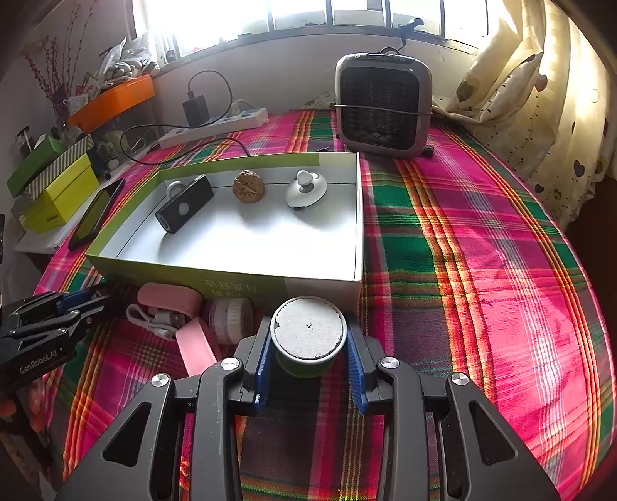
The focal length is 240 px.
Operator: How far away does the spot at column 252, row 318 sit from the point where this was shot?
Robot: ~13.1 cm
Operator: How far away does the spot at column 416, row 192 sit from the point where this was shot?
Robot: ~21.2 cm
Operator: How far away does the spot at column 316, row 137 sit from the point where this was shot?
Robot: ~33.1 cm
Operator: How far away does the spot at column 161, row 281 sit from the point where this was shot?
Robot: ~14.2 cm
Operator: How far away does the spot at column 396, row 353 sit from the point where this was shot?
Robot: ~11.8 cm
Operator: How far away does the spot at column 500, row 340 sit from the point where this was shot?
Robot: ~10.8 cm
